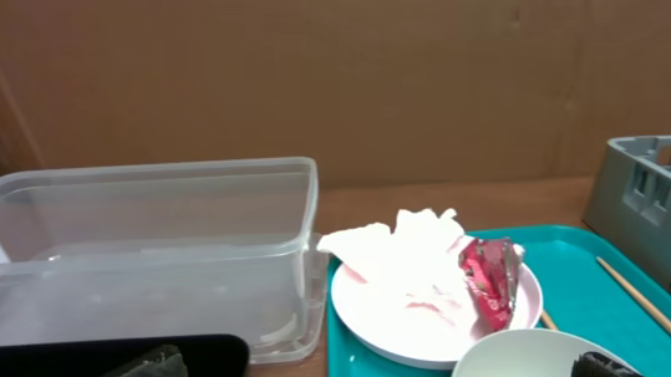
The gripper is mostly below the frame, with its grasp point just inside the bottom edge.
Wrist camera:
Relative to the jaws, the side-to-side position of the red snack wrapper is 101 millimetres to the right.
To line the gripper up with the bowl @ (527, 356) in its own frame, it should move 102 millimetres to the right and 133 millimetres down.
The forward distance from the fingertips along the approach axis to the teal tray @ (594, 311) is 220 millimetres.
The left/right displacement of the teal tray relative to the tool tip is 192 millimetres to the right.
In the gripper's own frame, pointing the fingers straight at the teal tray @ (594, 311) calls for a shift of 192 millimetres to the right and 156 millimetres down.
